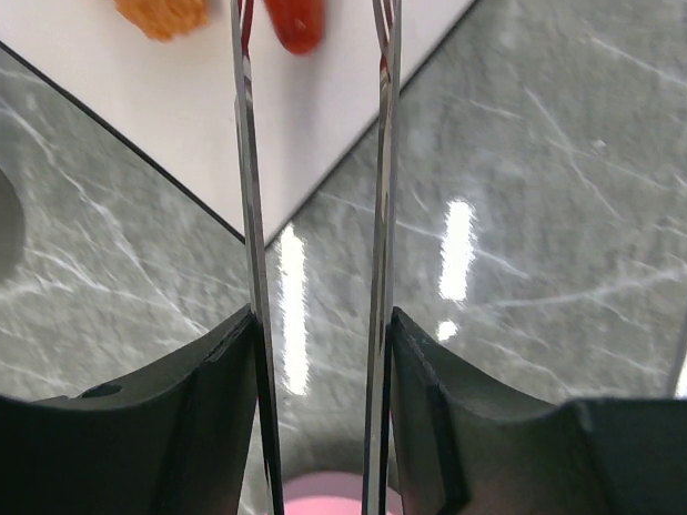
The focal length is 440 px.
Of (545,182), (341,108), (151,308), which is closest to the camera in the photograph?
(341,108)

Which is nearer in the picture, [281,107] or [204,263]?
[281,107]

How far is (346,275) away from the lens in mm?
264

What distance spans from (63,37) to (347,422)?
0.27m

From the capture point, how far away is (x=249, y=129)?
22.5cm

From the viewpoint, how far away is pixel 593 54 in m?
0.23

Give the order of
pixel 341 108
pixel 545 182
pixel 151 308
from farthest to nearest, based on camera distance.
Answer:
pixel 151 308
pixel 545 182
pixel 341 108

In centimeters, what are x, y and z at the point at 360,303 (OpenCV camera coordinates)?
(1.0, 2.9, 26.9)

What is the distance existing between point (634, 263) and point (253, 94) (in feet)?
0.80

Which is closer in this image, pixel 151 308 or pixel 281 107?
pixel 281 107

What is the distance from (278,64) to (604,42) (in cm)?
17.1

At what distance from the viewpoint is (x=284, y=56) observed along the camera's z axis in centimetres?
21.6

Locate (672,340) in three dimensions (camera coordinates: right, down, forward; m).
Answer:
(0.212, 0.053, 0.277)

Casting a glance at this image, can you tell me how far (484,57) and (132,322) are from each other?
25.9cm

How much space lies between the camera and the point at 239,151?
228 mm

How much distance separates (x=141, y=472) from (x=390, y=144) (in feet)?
0.68

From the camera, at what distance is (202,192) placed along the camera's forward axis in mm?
231

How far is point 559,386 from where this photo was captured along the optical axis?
0.942ft

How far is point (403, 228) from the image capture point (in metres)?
0.26

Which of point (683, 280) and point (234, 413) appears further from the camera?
point (683, 280)

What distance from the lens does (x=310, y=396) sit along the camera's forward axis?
289mm

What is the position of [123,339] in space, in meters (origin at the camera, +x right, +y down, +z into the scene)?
(-0.141, 0.052, 0.276)

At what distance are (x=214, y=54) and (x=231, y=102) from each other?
0.02 meters
